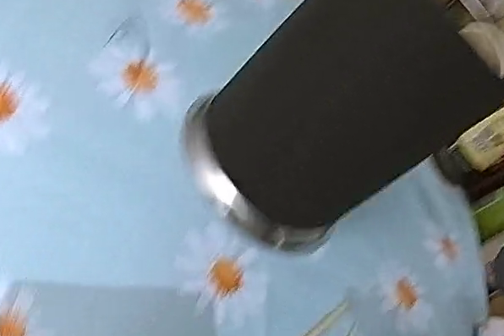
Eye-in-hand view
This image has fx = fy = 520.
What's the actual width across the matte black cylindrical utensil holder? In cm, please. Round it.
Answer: about 10 cm
